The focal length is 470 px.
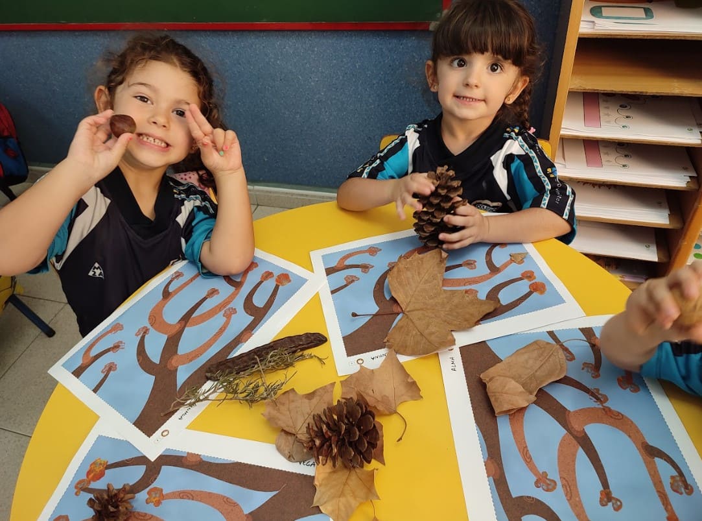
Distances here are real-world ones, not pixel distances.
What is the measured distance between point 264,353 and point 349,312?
0.17 metres

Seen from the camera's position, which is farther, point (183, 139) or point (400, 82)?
point (400, 82)

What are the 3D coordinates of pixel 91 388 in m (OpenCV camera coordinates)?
(-0.41, 0.20, 0.75)

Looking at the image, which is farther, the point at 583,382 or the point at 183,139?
the point at 183,139

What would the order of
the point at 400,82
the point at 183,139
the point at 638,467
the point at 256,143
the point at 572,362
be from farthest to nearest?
the point at 256,143 → the point at 400,82 → the point at 183,139 → the point at 572,362 → the point at 638,467

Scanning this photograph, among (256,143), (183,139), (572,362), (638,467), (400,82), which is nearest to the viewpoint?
(638,467)

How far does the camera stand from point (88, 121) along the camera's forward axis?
0.85m

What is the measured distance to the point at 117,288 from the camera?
40.9 inches

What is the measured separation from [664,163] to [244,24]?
4.93 feet

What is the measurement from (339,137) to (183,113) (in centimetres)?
107

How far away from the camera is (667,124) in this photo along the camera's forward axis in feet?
4.37

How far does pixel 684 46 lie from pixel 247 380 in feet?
5.01

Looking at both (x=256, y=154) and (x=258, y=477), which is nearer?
(x=258, y=477)

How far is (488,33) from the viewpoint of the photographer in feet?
3.29

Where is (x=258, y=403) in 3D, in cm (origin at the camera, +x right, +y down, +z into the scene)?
(-14, 22, 71)

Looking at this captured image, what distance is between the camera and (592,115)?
1387mm

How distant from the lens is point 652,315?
22.6 inches

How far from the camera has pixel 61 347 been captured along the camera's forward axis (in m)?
1.76

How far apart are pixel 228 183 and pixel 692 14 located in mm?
1215

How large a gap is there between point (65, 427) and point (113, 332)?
0.61 ft

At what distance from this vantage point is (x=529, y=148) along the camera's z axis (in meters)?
1.12

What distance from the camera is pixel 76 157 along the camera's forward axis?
2.70ft

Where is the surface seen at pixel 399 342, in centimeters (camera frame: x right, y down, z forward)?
(8, 13, 77)
